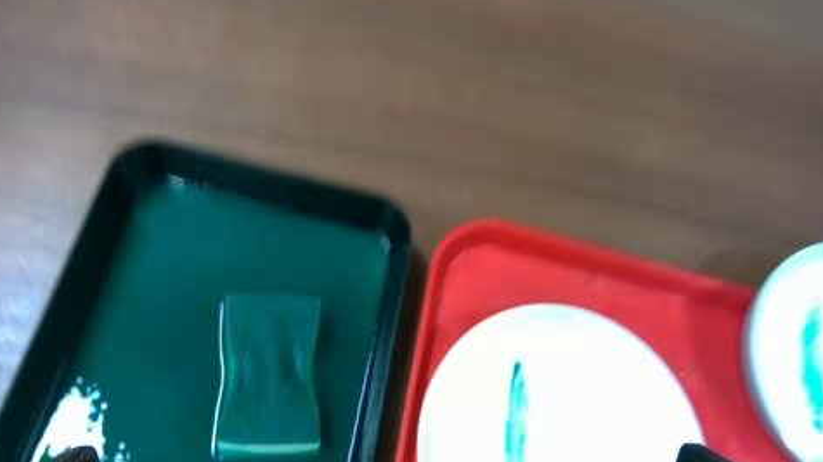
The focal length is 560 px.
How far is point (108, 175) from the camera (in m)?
0.33
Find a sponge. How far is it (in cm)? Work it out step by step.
Location: (269, 414)
Opposite edges: (265, 295), (265, 455)
Size in pixels = 455 − 295 = 160 px
Actual size ≈ 9.0 cm
Depth = focal length × actual size / size in pixels = 560 × 9.0 / 160 = 31.5 cm
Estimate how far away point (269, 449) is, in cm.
30.2
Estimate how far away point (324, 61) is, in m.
0.45
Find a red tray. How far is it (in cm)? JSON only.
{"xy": [506, 265], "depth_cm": 40.1}
